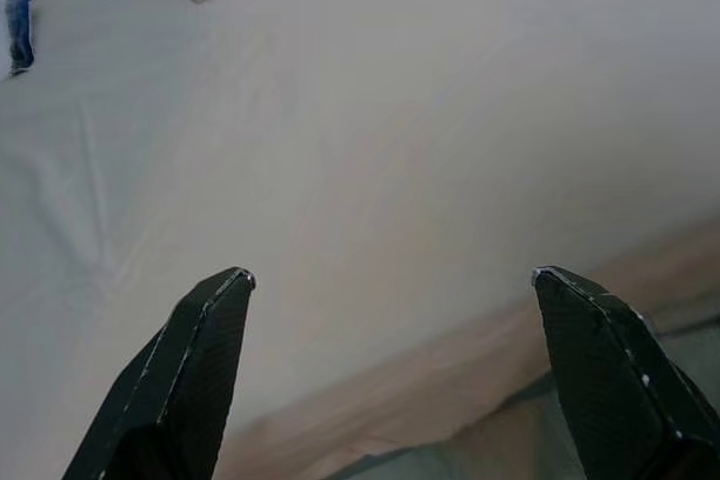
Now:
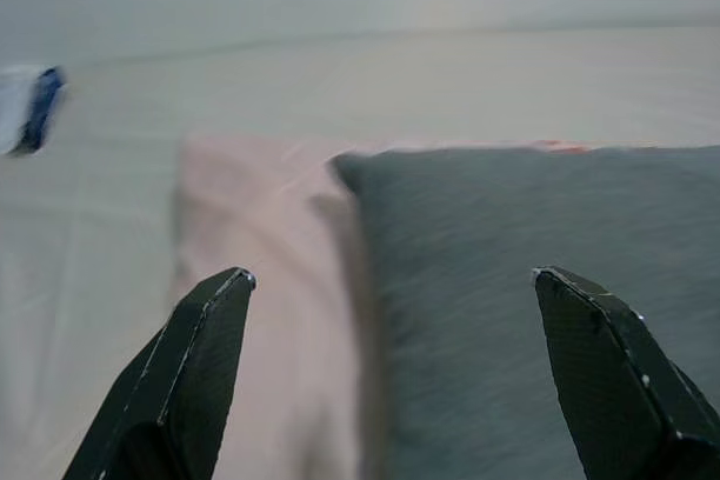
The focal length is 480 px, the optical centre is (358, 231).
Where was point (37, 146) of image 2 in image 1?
[30, 60]
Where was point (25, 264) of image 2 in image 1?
[56, 150]
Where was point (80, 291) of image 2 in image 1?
[110, 153]
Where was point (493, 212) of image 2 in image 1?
out of view
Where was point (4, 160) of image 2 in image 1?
[7, 81]
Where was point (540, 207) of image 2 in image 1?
out of view
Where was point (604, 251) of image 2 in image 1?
out of view
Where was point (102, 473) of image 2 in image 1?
on the gripper
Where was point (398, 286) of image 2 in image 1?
out of view
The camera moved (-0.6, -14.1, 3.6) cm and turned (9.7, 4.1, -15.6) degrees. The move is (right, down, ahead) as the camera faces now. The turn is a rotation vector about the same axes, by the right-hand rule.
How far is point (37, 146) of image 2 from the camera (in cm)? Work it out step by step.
Same point in image 1: (30, 60)
Lens distortion: small
With the camera's turn undone = (30, 60) rotated by (-9.7, -4.1, 15.6) degrees = (47, 57)
Shift in y = 57 - 146 = -89 px
Pixels from centre = 57 - 231 = -174 px
Depth = (focal length * move down - pixels from centre * move ahead) / shift = (480 * (-14.1) - (-174) * 3.6) / (-89) = (-6768 - (-626.4)) / (-89) = -6141.6 / (-89) = 69.0 cm
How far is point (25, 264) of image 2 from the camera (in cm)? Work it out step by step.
Same point in image 1: (56, 150)
Lens distortion: small
With the camera's turn undone = (56, 150) rotated by (-9.7, -4.1, 15.6) degrees = (39, 145)
Shift in y = 145 - 264 = -119 px
Pixels from centre = 145 - 231 = -86 px
Depth = (focal length * move down - pixels from centre * move ahead) / shift = (480 * (-14.1) - (-86) * 3.6) / (-119) = (-6768 - (-309.6)) / (-119) = -6458.4 / (-119) = 54.3 cm
